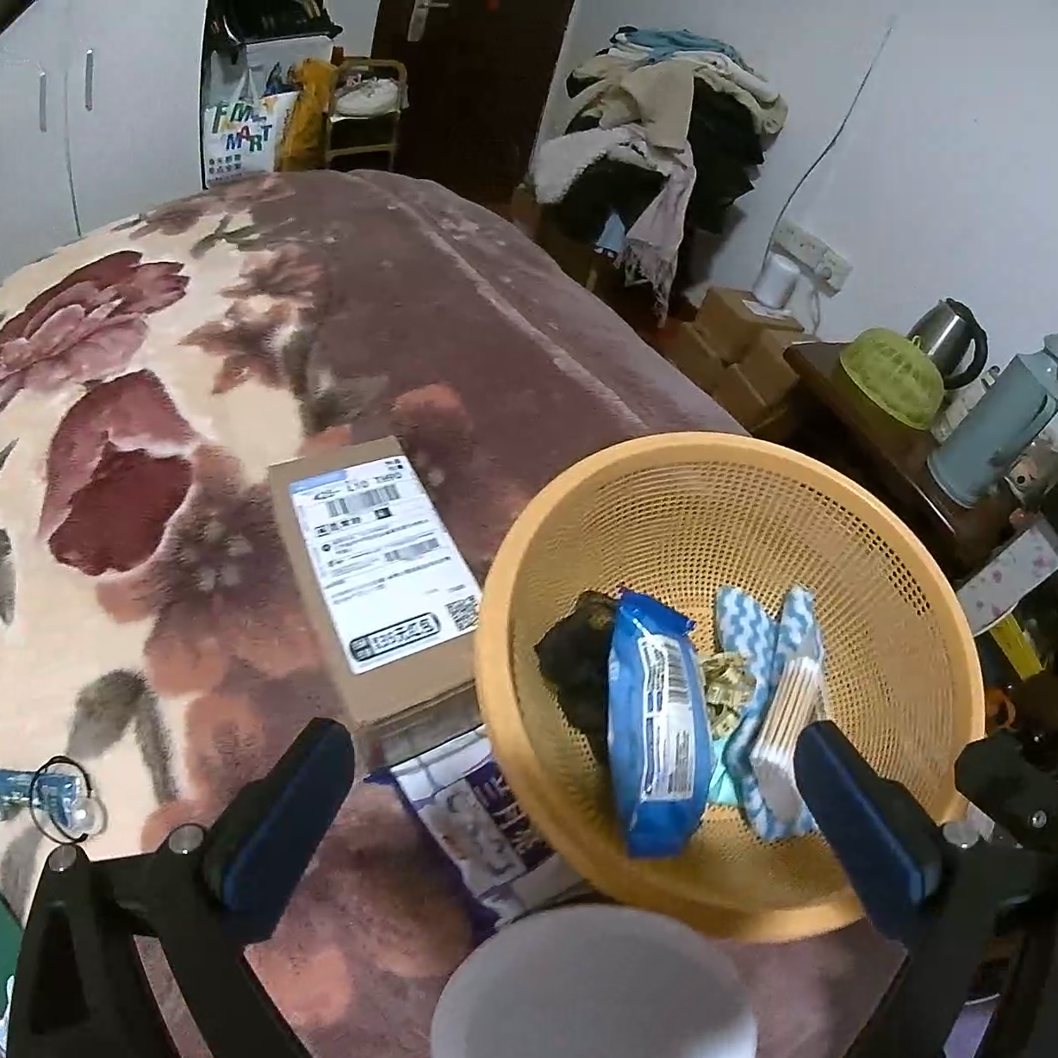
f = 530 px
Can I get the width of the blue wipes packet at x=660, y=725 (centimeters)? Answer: about 4.7 cm
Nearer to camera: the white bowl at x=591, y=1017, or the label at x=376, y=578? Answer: the white bowl
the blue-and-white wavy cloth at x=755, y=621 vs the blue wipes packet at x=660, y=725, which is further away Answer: the blue-and-white wavy cloth
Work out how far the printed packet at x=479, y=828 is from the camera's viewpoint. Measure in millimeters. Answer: about 245 mm
